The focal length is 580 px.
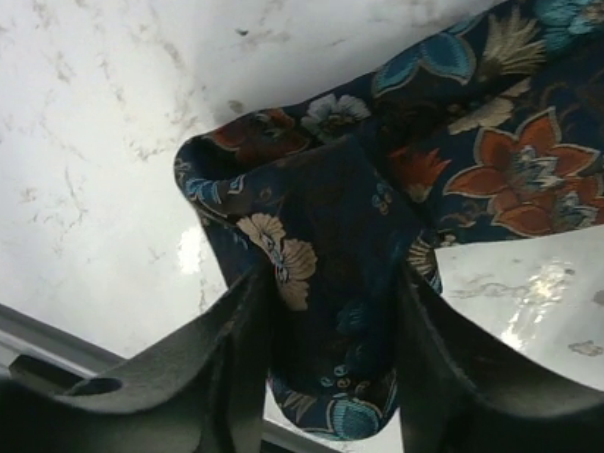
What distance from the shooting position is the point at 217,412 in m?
0.081

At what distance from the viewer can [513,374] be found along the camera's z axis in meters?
0.078

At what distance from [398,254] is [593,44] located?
6.7 cm

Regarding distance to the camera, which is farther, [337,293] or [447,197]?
[447,197]

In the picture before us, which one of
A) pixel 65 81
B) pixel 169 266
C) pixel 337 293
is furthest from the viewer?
pixel 169 266

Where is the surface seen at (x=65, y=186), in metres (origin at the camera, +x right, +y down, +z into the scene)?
(-0.100, -0.017, 0.250)

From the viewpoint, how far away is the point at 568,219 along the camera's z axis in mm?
157

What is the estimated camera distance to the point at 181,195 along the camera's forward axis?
0.226 meters

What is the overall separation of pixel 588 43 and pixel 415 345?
0.277ft

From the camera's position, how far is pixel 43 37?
0.663ft

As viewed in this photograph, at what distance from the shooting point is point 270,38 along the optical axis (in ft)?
0.552

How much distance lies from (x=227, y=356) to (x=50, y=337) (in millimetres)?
296

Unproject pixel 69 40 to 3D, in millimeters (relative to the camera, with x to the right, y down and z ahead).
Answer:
(-79, -64, 199)

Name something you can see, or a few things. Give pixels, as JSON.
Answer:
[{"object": "tie", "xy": [521, 160]}]

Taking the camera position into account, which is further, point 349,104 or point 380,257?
point 349,104

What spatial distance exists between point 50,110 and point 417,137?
146mm

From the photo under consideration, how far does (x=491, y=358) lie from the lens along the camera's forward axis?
8.6cm

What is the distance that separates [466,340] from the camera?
93 mm
